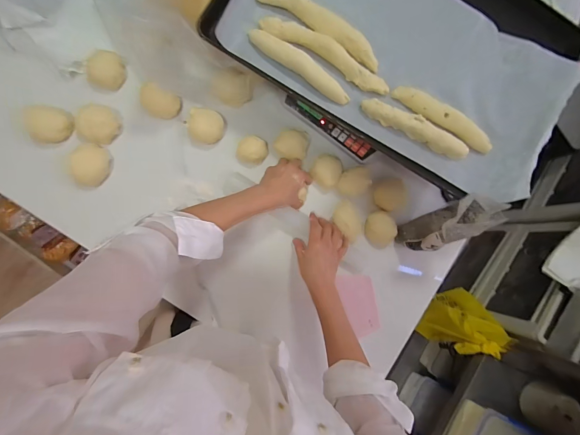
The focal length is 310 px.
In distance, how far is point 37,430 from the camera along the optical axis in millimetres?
156

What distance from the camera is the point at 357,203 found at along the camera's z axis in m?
0.64

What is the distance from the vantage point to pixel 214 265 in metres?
0.57

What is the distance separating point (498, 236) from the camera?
1513mm

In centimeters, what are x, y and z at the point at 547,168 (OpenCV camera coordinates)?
(115.6, -21.9, 148.9)

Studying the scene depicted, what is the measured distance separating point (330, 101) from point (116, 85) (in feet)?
1.32

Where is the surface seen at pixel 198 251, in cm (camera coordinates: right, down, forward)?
(-11.6, 4.3, 37.8)

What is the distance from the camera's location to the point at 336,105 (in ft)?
1.78

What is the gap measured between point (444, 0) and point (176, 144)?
0.54 metres

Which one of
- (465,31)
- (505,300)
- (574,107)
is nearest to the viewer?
(465,31)

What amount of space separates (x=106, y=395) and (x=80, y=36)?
0.67 metres

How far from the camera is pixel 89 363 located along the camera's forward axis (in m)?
0.21

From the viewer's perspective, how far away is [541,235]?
1252 millimetres

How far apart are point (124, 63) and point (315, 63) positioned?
35.2cm

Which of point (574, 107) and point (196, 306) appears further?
point (574, 107)

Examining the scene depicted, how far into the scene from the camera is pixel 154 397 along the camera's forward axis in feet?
0.64

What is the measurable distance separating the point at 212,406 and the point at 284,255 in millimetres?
389

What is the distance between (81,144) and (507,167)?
0.77 m

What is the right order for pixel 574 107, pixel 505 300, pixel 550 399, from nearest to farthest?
pixel 550 399
pixel 505 300
pixel 574 107

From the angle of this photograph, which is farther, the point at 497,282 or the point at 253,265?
the point at 497,282

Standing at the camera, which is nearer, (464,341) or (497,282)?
(464,341)

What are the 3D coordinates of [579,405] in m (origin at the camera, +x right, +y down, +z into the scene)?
(0.920, 0.604, 1.053)

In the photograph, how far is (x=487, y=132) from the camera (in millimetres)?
593
